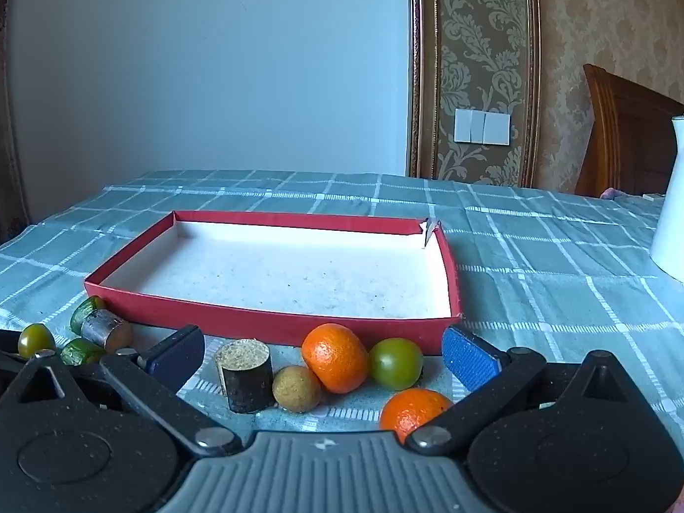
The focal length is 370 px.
If a cloth is pulled across the picture starting from the left edge, which gets covered first: the cane stub or the green tomato at column 396, row 364? -> the cane stub
Which way should I slide the crop box to centre the wooden headboard at column 625, row 132, left or right? -> right
To slide the green tomato at column 396, row 364 horizontally in the image until it touches the cane stub, which way does the green tomato at column 396, row 364 move, left or right? -> left
